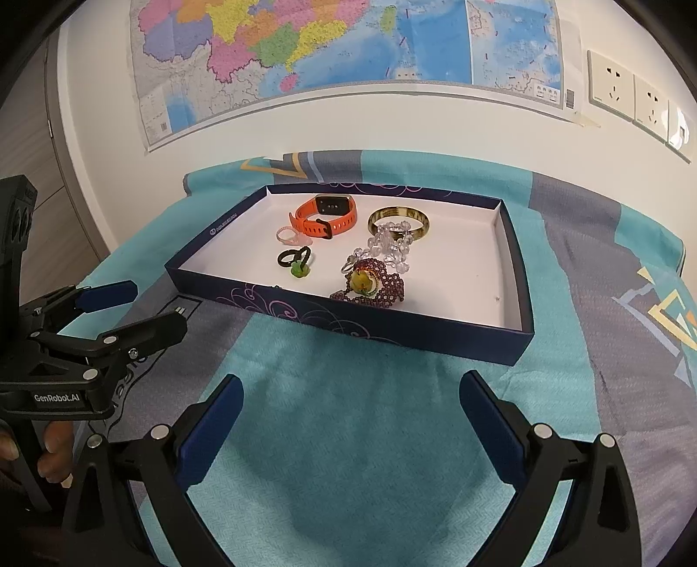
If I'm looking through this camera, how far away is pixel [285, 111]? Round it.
35 centimetres
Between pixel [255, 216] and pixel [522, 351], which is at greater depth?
pixel [255, 216]
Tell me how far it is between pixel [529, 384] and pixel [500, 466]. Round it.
9 centimetres
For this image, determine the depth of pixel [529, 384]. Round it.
13 centimetres
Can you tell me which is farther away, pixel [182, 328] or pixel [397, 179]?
pixel [397, 179]
